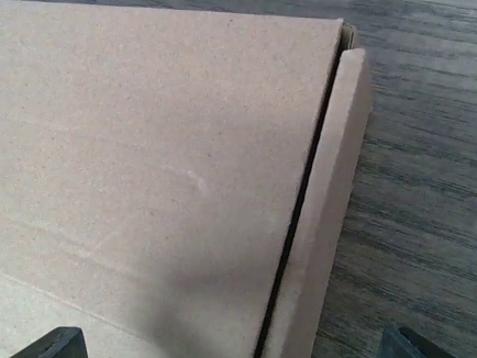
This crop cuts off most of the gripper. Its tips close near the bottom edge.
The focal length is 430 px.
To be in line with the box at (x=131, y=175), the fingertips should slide 2.9 centimeters to the left.
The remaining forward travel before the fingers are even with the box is 4.0 centimeters.
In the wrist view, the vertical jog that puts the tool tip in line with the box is 2.6 centimeters up.
